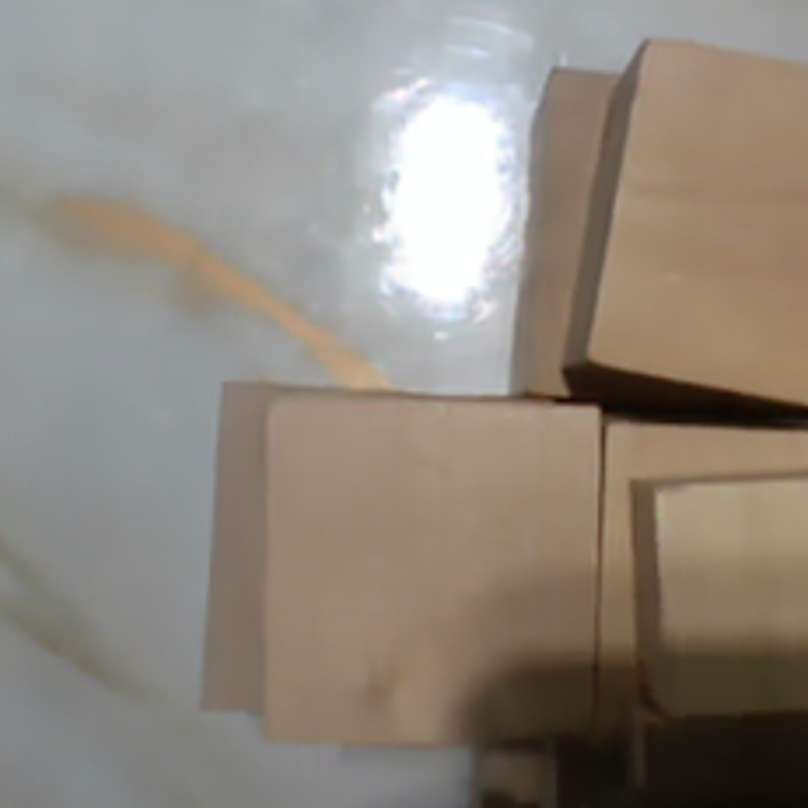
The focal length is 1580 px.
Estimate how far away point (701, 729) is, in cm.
18.9
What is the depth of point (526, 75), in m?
0.33
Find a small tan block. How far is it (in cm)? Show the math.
Position in the image: (785, 169)
Edges: (746, 397), (806, 67)
Size in pixels = sqrt((806 - 746)**2 + (397 - 67)**2) = 335 px
True size ~ 4.8 cm
Depth = focal length * true size / size in pixels = 1580 * 4.8 / 335 = 22.6 cm
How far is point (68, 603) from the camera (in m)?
0.34
